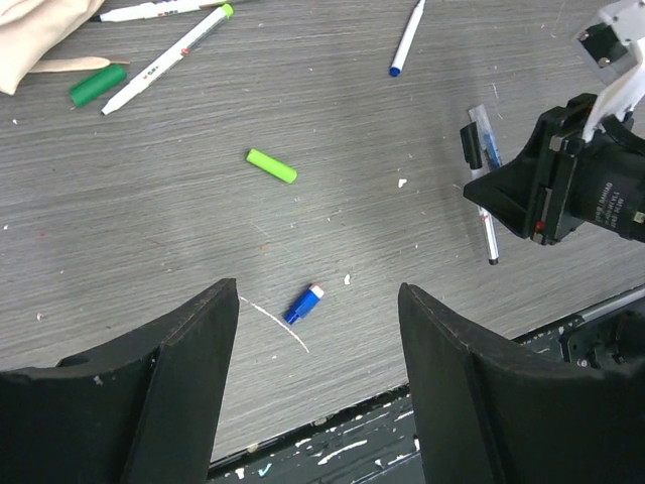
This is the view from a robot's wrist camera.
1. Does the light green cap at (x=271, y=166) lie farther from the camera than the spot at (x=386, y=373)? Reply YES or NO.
NO
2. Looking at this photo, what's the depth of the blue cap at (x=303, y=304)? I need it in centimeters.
It's about 33.2cm away.
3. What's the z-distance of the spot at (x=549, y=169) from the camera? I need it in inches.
Approximately 10.8in.
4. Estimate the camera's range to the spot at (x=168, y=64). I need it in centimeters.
It's about 29.6cm away.
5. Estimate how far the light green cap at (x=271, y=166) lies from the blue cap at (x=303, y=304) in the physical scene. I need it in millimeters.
Roughly 116mm.
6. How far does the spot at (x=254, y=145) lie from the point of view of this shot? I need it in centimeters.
Somewhere near 32.7cm.
